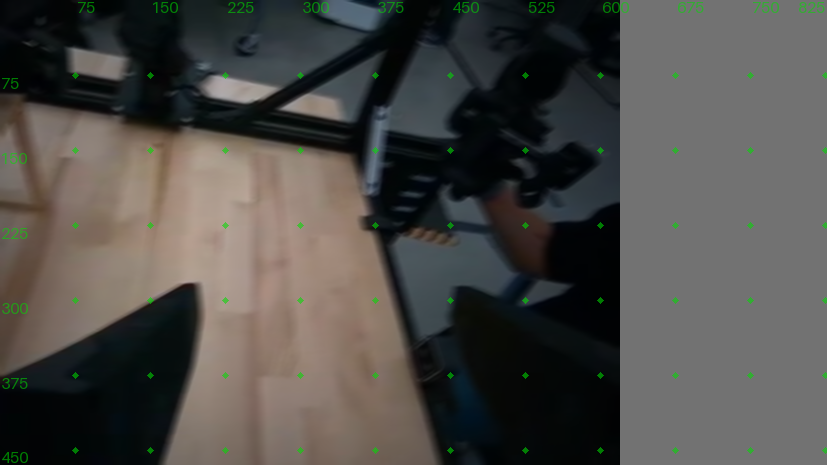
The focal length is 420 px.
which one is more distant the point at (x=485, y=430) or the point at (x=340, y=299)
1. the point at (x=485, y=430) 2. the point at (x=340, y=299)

2

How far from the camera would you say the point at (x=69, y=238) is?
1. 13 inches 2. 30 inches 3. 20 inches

3

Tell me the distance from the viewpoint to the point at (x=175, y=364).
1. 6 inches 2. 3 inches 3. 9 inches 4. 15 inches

2

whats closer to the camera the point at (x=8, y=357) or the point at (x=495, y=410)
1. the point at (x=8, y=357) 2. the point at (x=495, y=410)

2

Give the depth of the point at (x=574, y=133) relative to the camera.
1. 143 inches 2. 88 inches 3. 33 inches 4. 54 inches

1

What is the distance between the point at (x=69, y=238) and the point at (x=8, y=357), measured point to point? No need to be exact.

6 inches

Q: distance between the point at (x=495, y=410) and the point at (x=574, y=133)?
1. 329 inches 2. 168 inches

2

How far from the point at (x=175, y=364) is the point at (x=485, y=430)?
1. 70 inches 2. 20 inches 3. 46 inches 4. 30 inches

2

